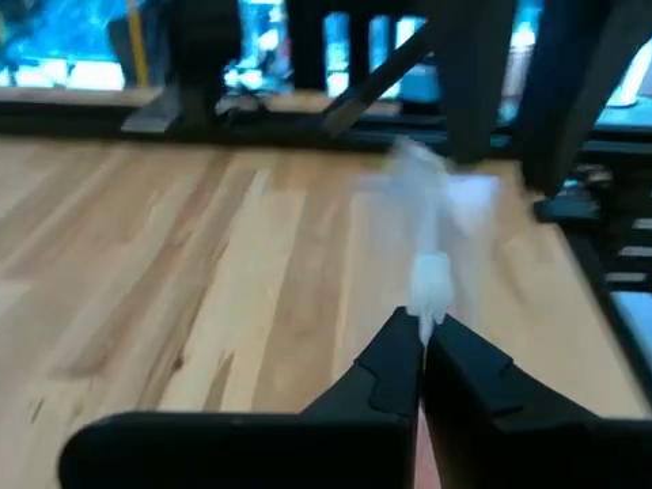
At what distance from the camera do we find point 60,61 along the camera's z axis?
10.006 ft

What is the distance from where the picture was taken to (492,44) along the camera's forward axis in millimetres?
101

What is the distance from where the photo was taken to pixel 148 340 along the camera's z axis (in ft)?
0.963

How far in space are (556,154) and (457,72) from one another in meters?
0.032

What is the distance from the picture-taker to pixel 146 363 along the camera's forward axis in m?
0.280

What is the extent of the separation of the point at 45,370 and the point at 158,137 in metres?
0.304

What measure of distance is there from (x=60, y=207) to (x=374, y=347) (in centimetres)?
42.7

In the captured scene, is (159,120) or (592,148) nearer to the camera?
(592,148)

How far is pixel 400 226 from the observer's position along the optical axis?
386 millimetres

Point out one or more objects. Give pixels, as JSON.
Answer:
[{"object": "clear wrapper", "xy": [431, 288]}]

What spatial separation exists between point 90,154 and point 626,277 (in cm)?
65.7

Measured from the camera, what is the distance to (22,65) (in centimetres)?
301.5

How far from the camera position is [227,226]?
39.2 cm

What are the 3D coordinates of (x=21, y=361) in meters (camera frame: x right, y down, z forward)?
(-0.186, 0.072, 0.284)

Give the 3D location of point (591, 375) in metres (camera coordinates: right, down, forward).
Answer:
(0.164, 0.081, 0.256)

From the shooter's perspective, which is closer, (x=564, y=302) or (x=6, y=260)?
(x=564, y=302)

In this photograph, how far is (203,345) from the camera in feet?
0.947

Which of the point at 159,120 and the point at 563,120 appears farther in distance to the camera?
the point at 159,120
